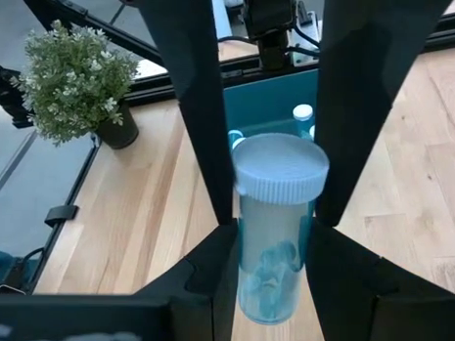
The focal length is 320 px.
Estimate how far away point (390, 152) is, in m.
0.432
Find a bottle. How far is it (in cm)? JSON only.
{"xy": [302, 110], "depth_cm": 43.6}
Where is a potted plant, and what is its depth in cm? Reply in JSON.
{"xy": [74, 80], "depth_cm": 45.4}
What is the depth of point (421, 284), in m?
0.062
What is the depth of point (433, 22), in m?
0.069
